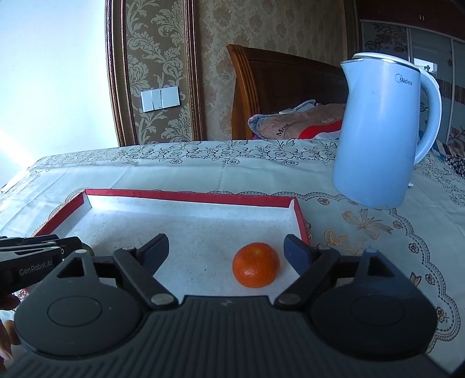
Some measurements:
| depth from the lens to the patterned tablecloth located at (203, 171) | 40.5 centimeters. |
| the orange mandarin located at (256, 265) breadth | 4.3 centimeters. |
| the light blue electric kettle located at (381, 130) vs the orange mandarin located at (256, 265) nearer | The orange mandarin. |
